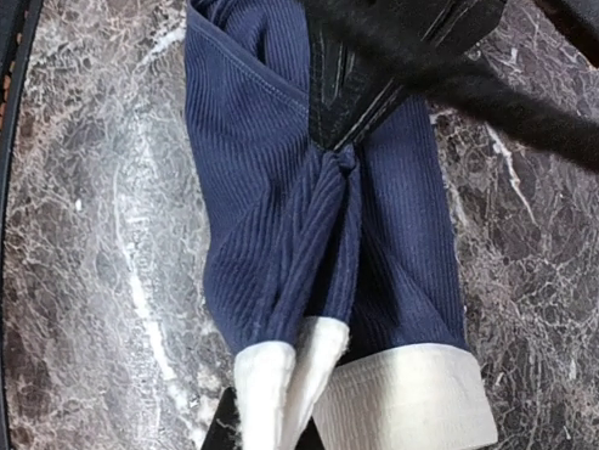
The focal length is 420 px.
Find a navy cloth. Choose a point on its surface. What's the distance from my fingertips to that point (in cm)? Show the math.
Where the fingertips would meet: at (259, 422), depth: about 9.4 cm
Navy cloth: at (340, 236), depth: about 11.3 cm
Forward = object depth - fingertip depth = 11.3 - 9.4 = 1.9 cm
Right of the fingertips: about 2.2 cm
Down from the fingertips: about -4.5 cm
Total distance = sqrt(forward^2 + right^2 + down^2) = sqrt(1.9^2 + 2.2^2 + (-4.5)^2) = 5.4 cm
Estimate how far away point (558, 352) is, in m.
0.142
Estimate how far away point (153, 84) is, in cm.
18.5
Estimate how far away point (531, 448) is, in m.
0.133
